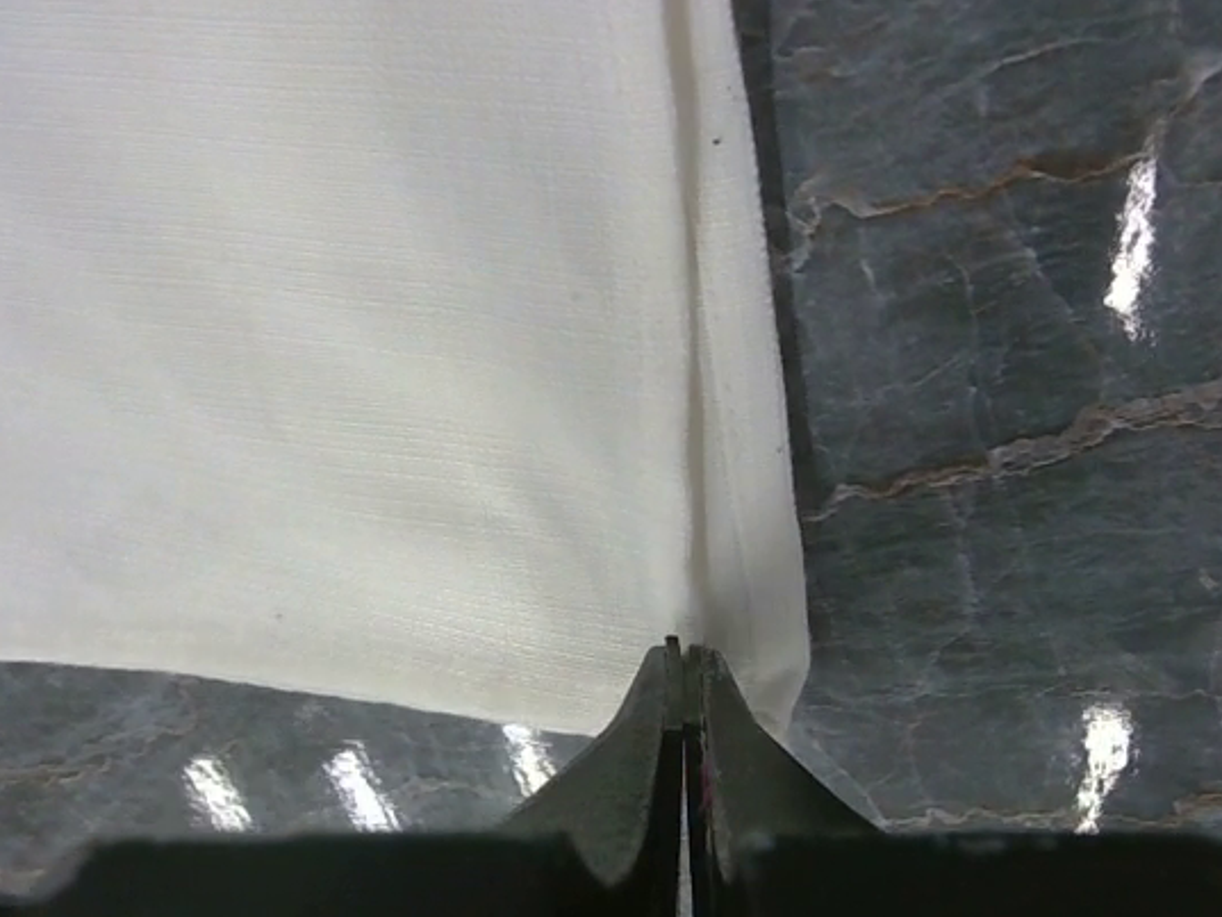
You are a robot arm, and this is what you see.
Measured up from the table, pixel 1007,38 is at 0 mm.
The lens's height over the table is 124 mm.
